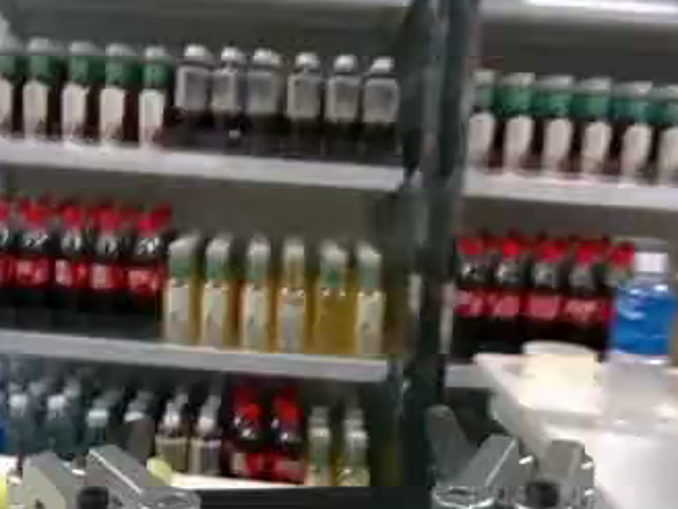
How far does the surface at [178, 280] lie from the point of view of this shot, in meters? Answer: I'd say 1.266 meters.
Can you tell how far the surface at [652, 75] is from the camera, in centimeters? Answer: I'd estimate 151.7 centimeters.
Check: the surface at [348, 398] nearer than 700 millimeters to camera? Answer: no
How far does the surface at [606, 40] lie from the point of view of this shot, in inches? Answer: Approximately 56.0 inches.
